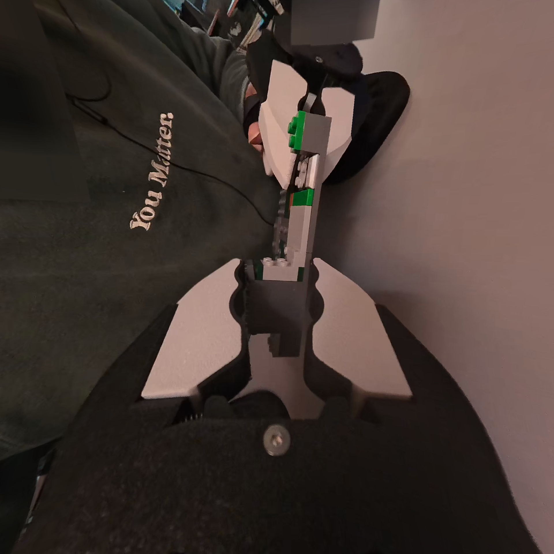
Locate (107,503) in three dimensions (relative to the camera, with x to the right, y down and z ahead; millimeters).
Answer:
(-30, 40, 41)

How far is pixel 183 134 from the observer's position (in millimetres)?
256

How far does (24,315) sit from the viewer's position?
0.170 meters

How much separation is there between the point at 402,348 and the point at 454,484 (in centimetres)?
3.6

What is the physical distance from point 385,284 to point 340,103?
0.138m

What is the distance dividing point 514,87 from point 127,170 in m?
0.313

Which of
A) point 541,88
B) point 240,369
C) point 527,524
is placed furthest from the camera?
point 541,88

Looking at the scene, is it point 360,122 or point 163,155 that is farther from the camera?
point 163,155

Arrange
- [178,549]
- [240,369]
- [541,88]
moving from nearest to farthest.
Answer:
1. [178,549]
2. [240,369]
3. [541,88]

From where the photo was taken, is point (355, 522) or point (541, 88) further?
point (541, 88)

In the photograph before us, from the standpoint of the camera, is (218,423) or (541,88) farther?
(541,88)

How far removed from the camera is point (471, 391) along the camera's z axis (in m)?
0.132

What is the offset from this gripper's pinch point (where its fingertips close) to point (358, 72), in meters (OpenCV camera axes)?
(0.061, -0.146, 0.032)

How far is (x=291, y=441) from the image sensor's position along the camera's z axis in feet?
0.163

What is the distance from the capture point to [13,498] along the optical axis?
178mm

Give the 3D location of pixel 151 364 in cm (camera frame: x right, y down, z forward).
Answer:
(-3.7, 2.6, 6.9)

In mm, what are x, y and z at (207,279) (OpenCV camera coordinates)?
(-32, 1, 108)

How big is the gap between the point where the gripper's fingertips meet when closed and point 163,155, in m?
0.190

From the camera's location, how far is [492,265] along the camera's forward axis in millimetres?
142

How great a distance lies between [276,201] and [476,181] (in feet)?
0.682

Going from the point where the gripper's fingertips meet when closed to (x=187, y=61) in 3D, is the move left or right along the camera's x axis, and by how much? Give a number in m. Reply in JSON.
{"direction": "left", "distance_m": 0.124}

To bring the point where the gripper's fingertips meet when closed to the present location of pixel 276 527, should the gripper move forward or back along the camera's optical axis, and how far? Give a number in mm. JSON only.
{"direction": "back", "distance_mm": 105}

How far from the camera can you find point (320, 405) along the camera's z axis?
200 millimetres

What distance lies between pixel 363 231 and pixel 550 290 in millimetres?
128

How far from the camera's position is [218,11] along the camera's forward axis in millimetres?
3487

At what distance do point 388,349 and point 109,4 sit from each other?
39.9 centimetres

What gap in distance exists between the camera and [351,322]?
0.278 ft
